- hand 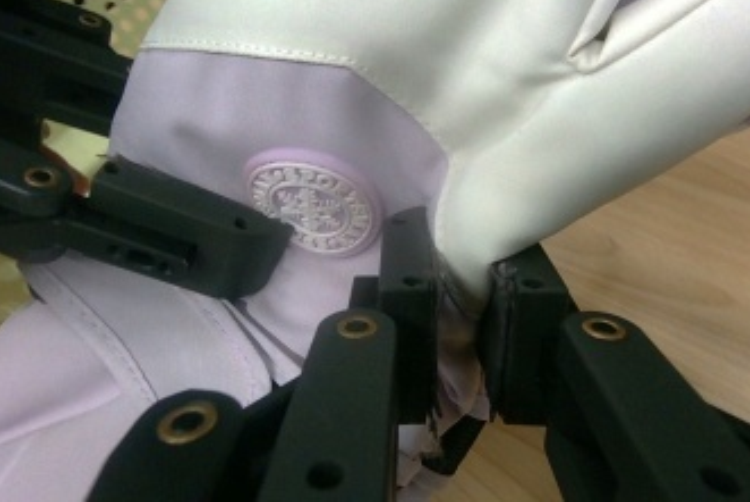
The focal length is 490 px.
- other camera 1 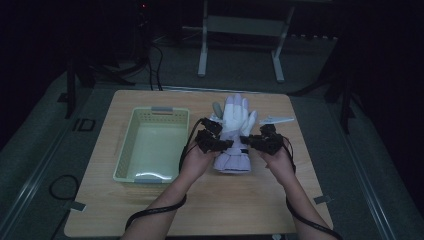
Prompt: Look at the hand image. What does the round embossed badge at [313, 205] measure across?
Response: 1.6 cm

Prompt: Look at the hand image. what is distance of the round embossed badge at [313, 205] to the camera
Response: 9.5 cm

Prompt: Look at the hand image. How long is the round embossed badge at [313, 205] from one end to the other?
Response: 2.7 cm

